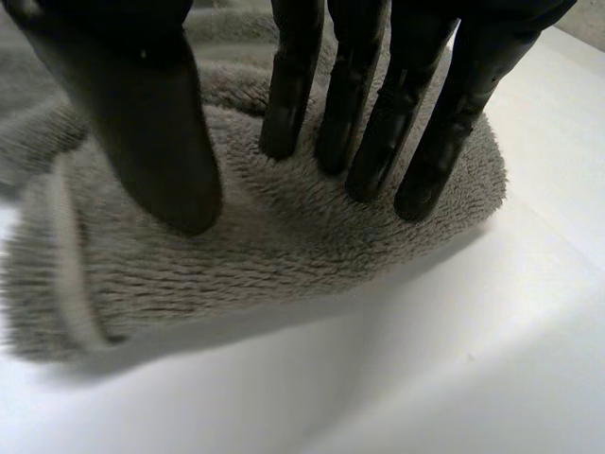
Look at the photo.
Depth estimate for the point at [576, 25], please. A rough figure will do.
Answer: About 25 inches.
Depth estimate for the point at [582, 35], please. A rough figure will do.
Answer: About 25 inches.
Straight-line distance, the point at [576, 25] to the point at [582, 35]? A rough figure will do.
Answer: About 1 inch.
